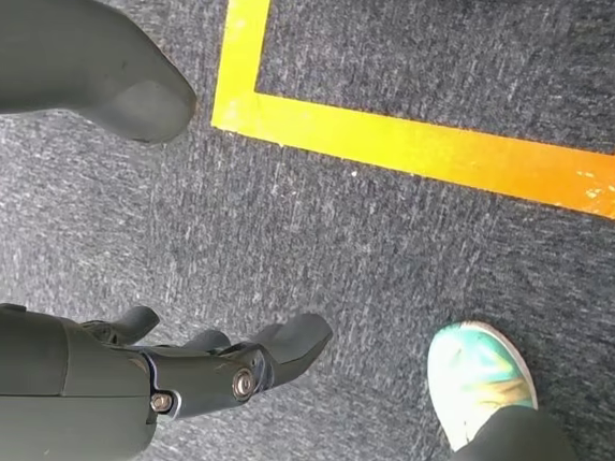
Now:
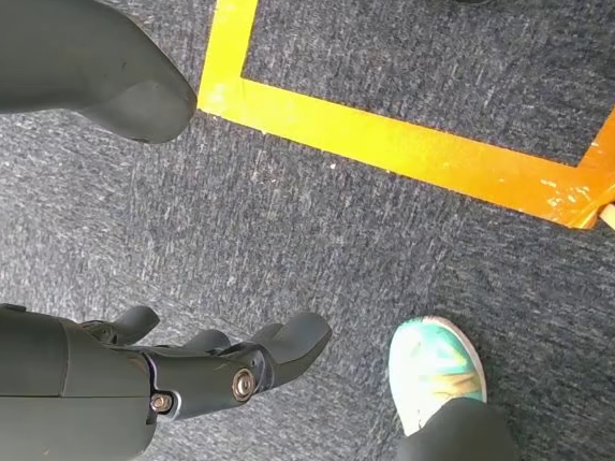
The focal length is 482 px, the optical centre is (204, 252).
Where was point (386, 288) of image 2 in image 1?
[419, 295]
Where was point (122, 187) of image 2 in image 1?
[142, 210]
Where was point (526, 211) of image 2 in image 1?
[563, 204]
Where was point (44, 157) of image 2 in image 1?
[63, 186]
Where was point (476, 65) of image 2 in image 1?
[495, 59]
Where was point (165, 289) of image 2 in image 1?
[190, 310]
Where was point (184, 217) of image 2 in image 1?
[205, 236]
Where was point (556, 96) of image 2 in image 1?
[585, 83]
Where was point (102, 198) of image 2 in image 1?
[122, 222]
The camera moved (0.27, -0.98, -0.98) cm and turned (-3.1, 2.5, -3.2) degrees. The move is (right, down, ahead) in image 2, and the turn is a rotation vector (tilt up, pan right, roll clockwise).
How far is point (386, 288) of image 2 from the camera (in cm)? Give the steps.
Same point in image 1: (419, 295)
Lens distortion: small
With the camera's turn undone = (419, 295) rotated by (3.1, -2.5, 3.2) degrees = (392, 279)
Shift in y = 279 − 288 = -9 px, too small to triangulate
Depth ≈ 53.5 cm
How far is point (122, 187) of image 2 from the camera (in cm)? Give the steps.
Same point in image 1: (142, 210)
Lens distortion: small
With the camera's turn undone = (142, 210) rotated by (3.1, -2.5, 3.2) degrees = (123, 179)
Shift in y = 179 − 187 = -8 px, too small to triangulate
Depth ≈ 66.8 cm
